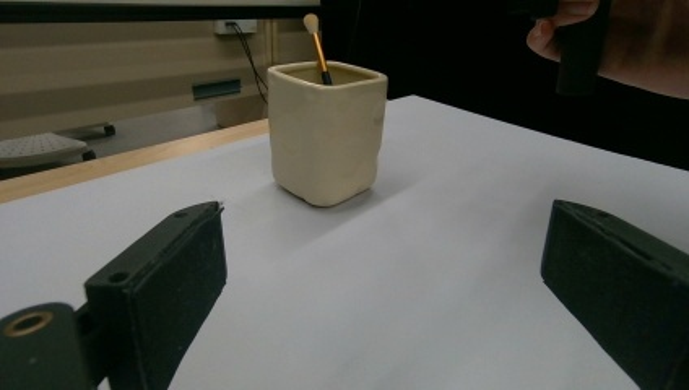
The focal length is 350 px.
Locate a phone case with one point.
not in the image
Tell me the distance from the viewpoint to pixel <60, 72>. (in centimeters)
110.1
